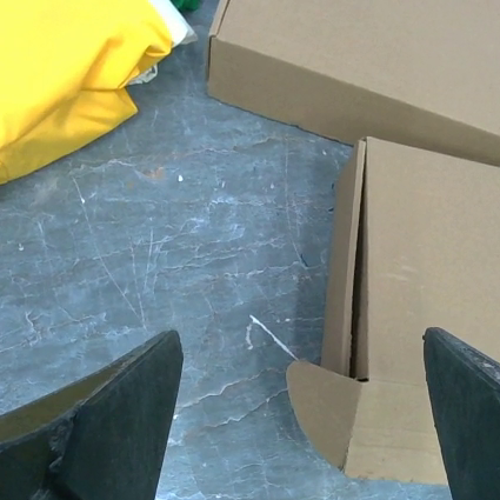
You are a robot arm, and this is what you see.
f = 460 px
Taken left-right from the claw, the ready-made brown cardboard box near (431, 75) is located 11 centimeters to the right.
Measured along the approach axis, the fingertips are short of the ready-made brown cardboard box near (431, 75) by 28 centimeters.
